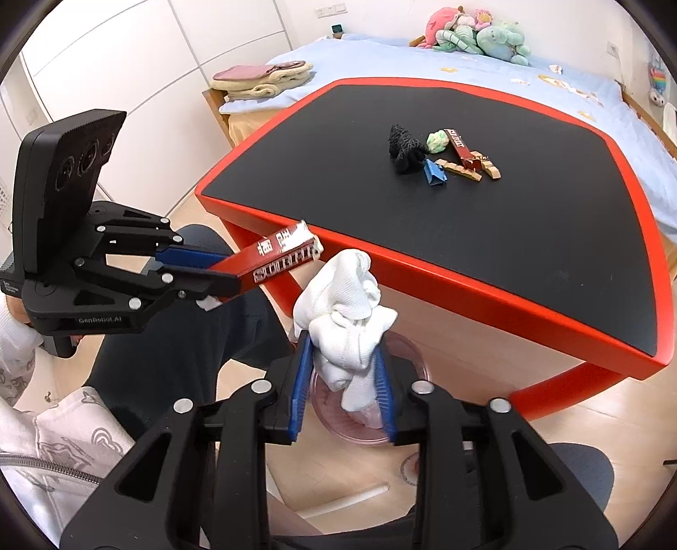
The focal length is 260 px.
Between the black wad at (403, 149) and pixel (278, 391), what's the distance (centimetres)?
27.5 cm
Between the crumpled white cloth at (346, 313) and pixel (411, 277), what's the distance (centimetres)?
12.4 cm
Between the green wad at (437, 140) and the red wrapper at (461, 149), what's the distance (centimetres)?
3.7 cm
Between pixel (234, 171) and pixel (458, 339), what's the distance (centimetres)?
62.6 cm
